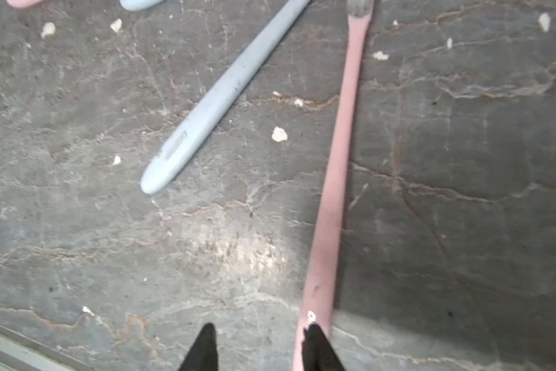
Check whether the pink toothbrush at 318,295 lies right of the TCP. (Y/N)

Y

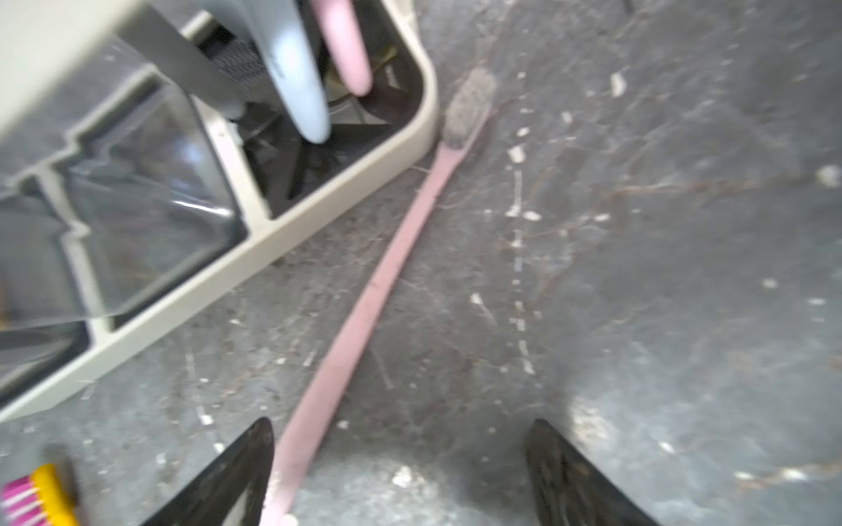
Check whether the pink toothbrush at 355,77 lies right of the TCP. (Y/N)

N

